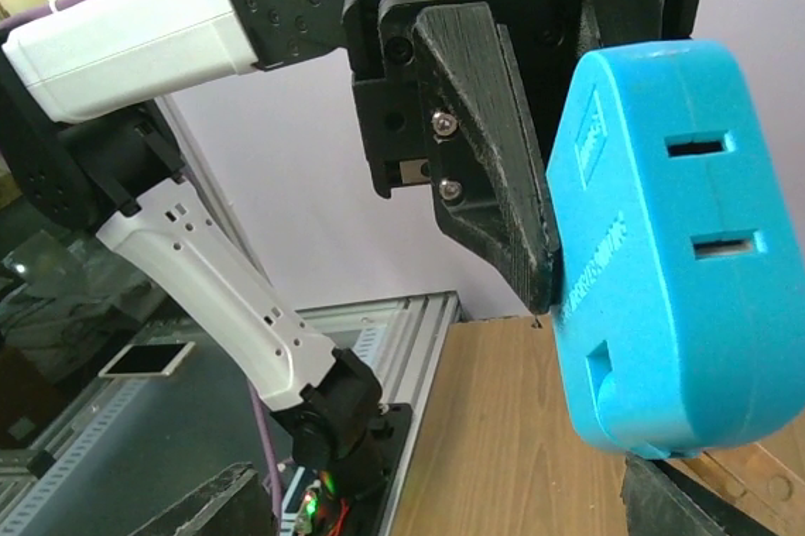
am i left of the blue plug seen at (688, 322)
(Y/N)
Y
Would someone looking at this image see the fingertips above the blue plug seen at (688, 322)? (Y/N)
N
